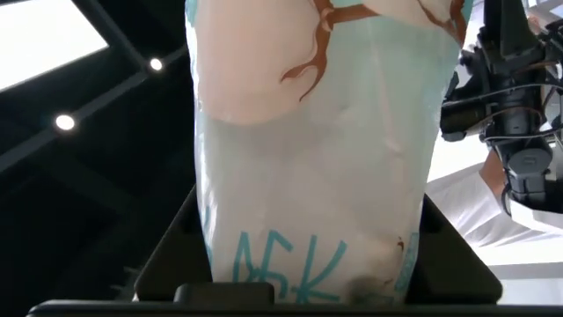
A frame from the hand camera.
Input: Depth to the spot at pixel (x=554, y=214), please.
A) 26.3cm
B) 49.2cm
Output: B
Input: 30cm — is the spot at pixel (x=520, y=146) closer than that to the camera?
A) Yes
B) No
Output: B
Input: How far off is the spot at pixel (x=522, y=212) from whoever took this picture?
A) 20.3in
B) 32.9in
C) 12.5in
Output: A
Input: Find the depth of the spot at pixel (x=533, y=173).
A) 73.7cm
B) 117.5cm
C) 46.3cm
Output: C
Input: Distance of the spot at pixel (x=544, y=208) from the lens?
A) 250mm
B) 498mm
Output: B
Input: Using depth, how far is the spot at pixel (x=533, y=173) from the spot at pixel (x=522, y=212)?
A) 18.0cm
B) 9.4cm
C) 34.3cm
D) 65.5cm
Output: B
